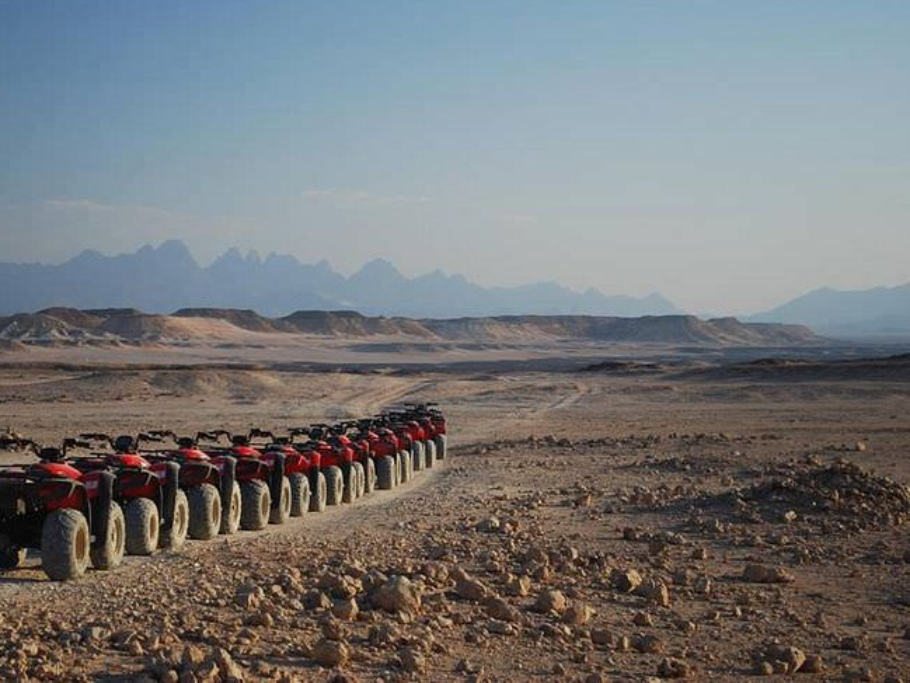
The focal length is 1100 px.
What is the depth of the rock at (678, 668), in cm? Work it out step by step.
Edge pixels: (656, 668), (694, 672)
Physical span ≈ 28.3 cm
Span in pixels = sqrt((694 - 656)^2 + (672 - 668)^2) = 38 px
Depth = focal length * physical span / span in pixels = 1100 * 28.3 / 38 = 819.2 cm
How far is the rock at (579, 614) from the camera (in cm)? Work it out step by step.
Edge pixels: (561, 613), (593, 613)
Physical span ≈ 27.6 cm
Span in pixels = 593 - 561 = 32 px
Depth = focal length * physical span / span in pixels = 1100 * 27.6 / 32 = 948.8 cm
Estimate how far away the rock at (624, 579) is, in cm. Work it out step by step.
Edge pixels: (610, 580), (643, 580)
Physical span ≈ 32.0 cm
Span in pixels = 643 - 610 = 33 px
Depth = focal length * physical span / span in pixels = 1100 * 32.0 / 33 = 1066.7 cm
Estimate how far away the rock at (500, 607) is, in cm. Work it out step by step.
Edge pixels: (484, 602), (520, 617)
Physical span ≈ 32.3 cm
Span in pixels = sqrt((520 - 484)^2 + (617 - 602)^2) = 39 px
Depth = focal length * physical span / span in pixels = 1100 * 32.3 / 39 = 911.0 cm
